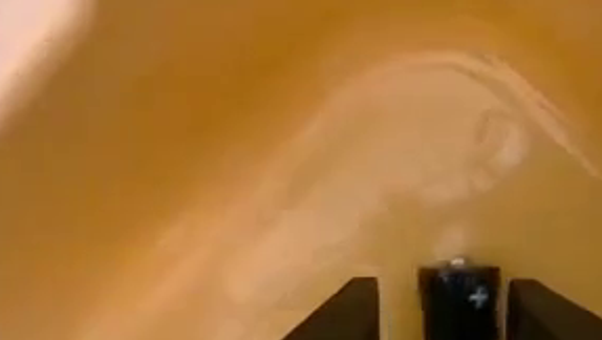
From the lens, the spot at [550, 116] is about 11.5 centimetres away.
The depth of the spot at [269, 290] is 12.9 centimetres.
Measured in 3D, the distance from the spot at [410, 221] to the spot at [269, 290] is 2.9 centimetres.
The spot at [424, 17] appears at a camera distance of 11.9 centimetres.
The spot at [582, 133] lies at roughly 11.2 centimetres from the camera.
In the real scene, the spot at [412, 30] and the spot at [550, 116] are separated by 2.9 centimetres, point to point.
